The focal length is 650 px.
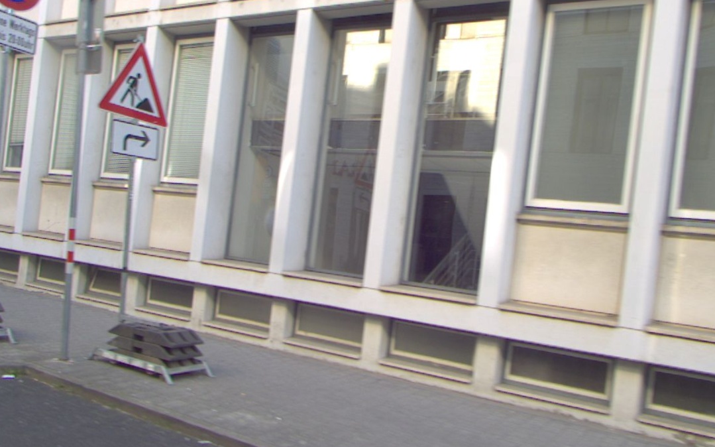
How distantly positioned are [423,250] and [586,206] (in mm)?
8933

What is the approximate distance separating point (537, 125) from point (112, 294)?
645cm

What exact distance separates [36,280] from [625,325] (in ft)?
29.2

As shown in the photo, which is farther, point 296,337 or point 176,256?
point 176,256

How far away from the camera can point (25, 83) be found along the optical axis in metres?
11.2

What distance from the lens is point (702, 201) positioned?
576 cm

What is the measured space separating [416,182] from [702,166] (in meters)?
2.85

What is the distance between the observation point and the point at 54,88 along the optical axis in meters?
10.6

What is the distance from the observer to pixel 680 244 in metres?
5.72

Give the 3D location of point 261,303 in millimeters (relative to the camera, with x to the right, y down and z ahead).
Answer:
(-1200, 962, 8108)

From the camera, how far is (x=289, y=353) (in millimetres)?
7565

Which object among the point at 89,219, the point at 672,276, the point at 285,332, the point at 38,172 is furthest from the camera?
the point at 38,172

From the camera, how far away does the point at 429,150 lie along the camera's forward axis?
7.43m

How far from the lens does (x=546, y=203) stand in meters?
6.41

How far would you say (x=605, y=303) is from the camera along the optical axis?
236 inches

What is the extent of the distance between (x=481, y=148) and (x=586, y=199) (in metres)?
1.32

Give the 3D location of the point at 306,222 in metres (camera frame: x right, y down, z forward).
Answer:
(-0.61, -0.01, 7.89)

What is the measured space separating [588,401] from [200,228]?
16.4 ft

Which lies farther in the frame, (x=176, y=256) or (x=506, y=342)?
(x=176, y=256)

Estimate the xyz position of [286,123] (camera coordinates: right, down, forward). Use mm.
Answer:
(-831, -1116, 7695)

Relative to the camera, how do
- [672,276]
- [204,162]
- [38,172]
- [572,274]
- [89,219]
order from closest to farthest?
[672,276] → [572,274] → [204,162] → [89,219] → [38,172]

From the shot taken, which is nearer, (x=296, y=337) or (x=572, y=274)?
(x=572, y=274)

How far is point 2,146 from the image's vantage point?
11.2 m
